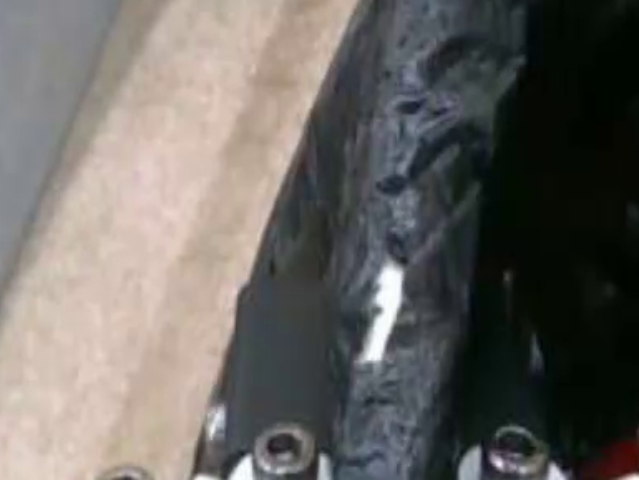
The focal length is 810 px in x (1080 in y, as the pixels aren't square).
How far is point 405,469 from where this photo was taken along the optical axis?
0.308ft

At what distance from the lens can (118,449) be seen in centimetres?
51.6

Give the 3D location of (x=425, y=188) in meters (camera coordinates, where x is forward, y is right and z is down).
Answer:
(0.104, 0.013, -0.005)

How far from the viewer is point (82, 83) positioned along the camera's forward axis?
0.705 meters

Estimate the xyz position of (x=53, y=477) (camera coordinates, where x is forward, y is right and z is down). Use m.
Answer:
(0.511, -0.170, 0.113)

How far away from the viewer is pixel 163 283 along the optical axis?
58.5 centimetres

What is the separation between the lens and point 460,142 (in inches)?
4.19

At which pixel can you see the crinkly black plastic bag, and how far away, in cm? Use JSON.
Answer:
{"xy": [410, 143], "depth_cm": 10.5}

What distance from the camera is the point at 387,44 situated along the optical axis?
0.358 ft

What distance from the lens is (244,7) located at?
748 millimetres

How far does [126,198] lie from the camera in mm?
639
